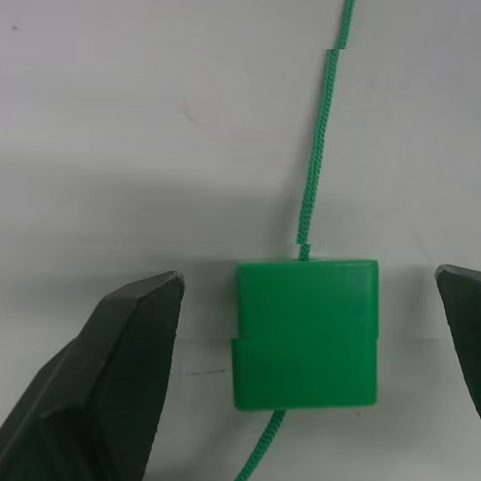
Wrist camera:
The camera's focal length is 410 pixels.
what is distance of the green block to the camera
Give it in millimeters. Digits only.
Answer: 89
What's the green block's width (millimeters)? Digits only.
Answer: 31
